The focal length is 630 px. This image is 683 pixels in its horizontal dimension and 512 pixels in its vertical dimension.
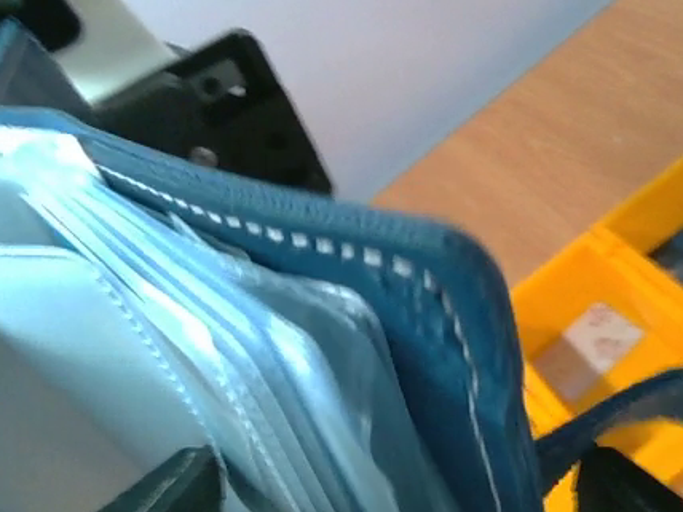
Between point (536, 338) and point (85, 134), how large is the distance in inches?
19.83

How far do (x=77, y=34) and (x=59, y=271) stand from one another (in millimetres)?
112

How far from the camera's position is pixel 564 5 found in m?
0.848

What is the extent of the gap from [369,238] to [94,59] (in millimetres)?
145

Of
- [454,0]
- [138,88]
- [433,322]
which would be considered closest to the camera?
[433,322]

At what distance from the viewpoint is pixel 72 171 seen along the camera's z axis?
3.35 inches

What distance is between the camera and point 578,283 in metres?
0.520

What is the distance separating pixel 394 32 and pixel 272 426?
2.569 feet

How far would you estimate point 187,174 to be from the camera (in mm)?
78

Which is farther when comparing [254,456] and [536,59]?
[536,59]

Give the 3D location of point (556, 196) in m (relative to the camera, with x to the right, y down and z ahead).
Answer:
(0.228, -0.063, 0.651)

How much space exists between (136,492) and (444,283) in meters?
0.044

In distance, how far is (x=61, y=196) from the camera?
3.36 inches

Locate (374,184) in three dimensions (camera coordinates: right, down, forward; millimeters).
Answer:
(48, -102, 894)

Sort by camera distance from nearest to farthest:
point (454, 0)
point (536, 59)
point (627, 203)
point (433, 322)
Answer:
point (433, 322) < point (627, 203) < point (454, 0) < point (536, 59)

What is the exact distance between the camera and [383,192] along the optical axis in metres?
0.823

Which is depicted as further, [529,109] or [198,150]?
[529,109]

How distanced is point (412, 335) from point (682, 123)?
65.3 centimetres

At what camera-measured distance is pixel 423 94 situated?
0.848 meters

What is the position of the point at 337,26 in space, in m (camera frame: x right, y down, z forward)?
(-0.004, -0.280, 0.765)

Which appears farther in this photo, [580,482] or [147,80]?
[147,80]

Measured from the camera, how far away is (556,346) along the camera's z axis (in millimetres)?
542

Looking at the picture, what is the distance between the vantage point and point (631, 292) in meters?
0.478
